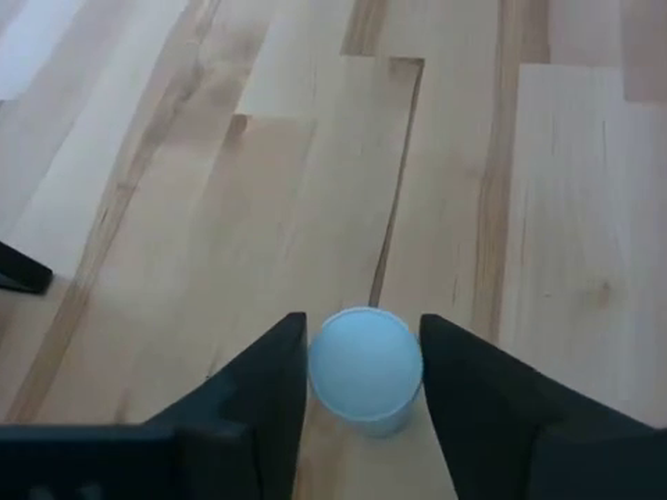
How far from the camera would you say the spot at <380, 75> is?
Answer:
21.9 cm
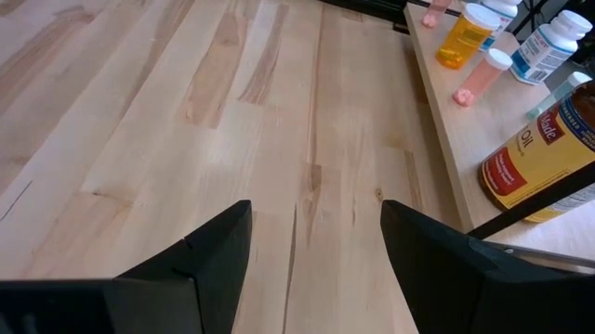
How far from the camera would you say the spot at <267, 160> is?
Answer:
29.8 cm
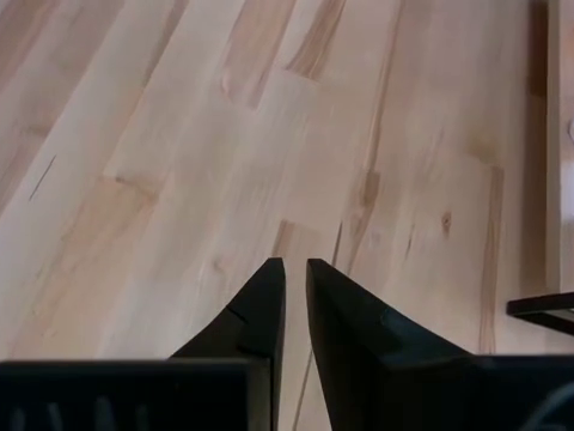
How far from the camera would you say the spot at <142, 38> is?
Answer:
30.8 cm
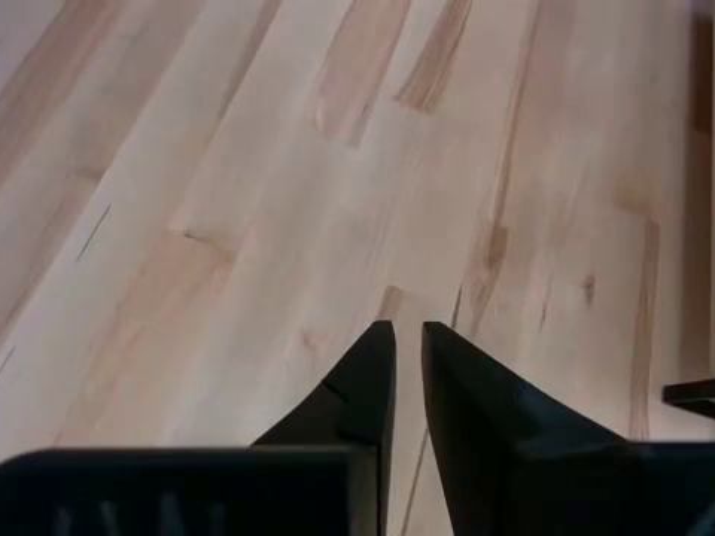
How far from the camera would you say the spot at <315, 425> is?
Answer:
6.3 cm
